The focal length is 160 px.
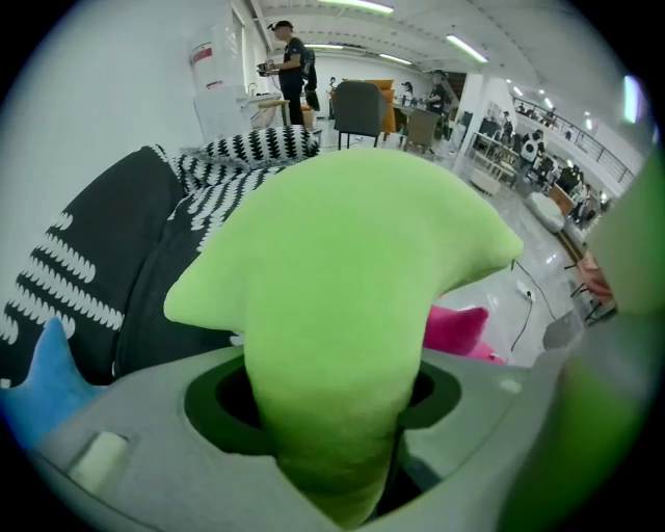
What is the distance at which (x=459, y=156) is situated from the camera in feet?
8.930

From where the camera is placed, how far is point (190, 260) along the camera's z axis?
0.300m

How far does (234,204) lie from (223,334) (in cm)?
38.8

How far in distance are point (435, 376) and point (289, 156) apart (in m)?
0.738

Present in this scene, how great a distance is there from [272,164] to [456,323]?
0.813 metres

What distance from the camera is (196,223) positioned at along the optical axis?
1.234ft

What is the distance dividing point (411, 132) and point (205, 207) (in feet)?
10.319

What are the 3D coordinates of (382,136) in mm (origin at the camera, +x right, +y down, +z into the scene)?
(1103, -2637, 2640)

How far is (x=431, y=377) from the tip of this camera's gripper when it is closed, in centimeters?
6.7

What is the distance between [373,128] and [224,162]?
1218 millimetres

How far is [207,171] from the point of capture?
502mm

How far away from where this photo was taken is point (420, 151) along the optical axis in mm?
2343

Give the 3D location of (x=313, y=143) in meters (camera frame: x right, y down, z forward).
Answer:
(-0.065, -0.486, 0.545)

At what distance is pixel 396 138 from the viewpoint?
2632 mm

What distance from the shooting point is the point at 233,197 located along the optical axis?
0.449m

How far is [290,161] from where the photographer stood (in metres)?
0.574

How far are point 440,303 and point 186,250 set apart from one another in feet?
2.961

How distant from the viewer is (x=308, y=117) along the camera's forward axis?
3.228 m

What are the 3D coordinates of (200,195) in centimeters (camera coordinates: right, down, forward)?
(-50.2, -26.5, 48.2)
